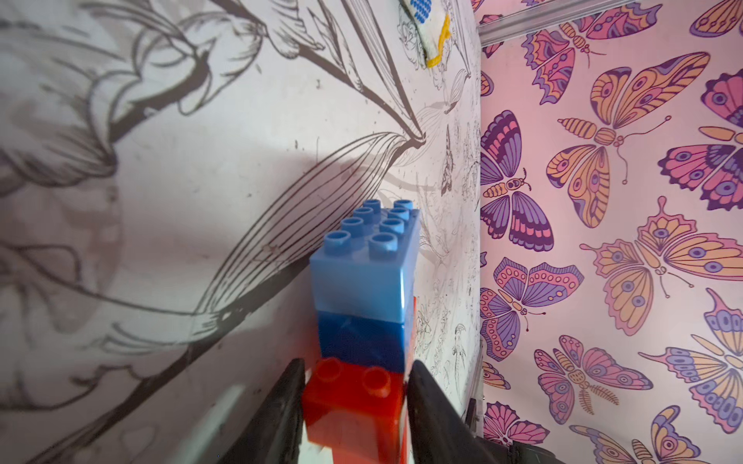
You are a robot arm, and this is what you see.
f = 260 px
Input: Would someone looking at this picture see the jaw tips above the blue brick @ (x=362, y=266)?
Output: No.
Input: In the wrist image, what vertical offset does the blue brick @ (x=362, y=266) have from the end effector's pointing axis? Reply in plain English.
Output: Relative to where the jaws point in the wrist view, the blue brick @ (x=362, y=266) is 4.1 cm up.
